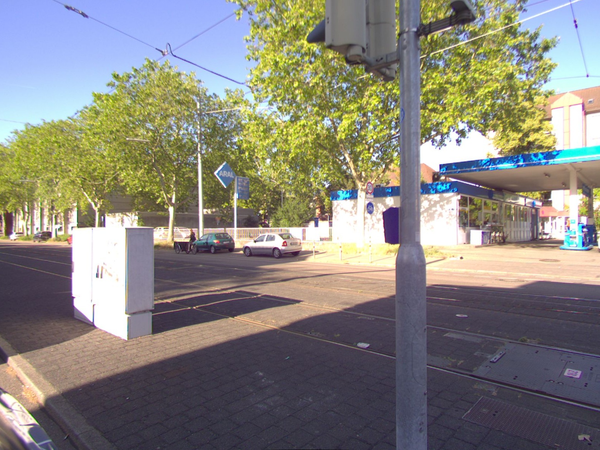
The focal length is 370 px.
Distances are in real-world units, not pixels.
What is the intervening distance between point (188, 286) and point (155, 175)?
28362 mm

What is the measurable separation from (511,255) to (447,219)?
553cm

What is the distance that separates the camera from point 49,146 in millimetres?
40465

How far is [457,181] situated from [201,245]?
17.6 metres

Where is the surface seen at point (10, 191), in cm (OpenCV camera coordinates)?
(-4676, -530, 6181)

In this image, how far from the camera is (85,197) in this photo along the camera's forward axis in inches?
1756

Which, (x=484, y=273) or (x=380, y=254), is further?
(x=380, y=254)

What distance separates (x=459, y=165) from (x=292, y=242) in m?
11.0

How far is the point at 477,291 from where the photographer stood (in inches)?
314

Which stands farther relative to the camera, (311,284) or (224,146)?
(224,146)

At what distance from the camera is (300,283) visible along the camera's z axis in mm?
9505

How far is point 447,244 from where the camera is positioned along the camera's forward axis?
74.9 feet

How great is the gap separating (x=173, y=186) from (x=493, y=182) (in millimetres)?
28076

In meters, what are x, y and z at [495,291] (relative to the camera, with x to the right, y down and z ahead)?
(4.23, 1.41, 7.98)

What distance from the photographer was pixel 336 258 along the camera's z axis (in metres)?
19.9

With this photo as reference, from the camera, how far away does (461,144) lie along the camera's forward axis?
66.7ft

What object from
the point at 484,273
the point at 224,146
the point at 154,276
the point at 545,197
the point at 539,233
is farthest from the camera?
the point at 545,197

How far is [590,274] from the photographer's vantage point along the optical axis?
12107mm

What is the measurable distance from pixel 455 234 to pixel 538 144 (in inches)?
1708

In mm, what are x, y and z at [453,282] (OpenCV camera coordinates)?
(3969, 1452, 9539)

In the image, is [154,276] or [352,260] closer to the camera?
[154,276]

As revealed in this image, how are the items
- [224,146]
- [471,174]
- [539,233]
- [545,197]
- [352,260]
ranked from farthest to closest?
1. [545,197]
2. [539,233]
3. [224,146]
4. [471,174]
5. [352,260]

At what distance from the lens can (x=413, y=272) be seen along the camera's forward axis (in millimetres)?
13265
